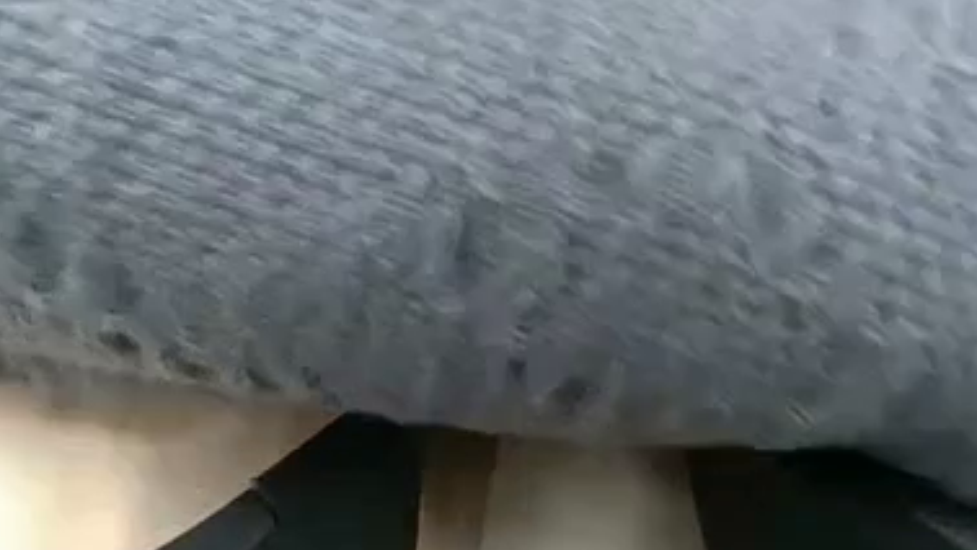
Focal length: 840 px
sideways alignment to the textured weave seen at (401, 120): Left 17 mm.
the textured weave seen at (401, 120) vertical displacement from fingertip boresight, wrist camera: Up 44 mm.
